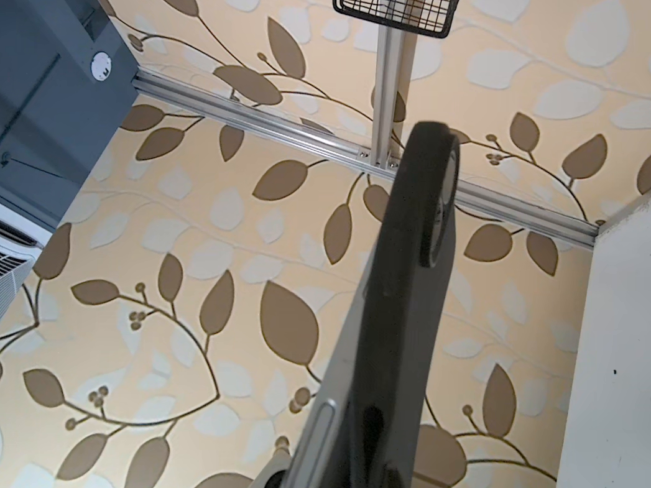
sensor-to-point (593, 245) distance	29.0 inches
sensor-to-point (640, 359) distance	18.3 inches
sensor-to-point (507, 445) distance	25.9 inches
sensor-to-point (136, 162) distance	34.7 inches
sensor-to-point (441, 45) distance	21.3 inches
sensor-to-point (138, 301) distance	30.9 inches
point (571, 456) distance from point (136, 162)	35.4 inches
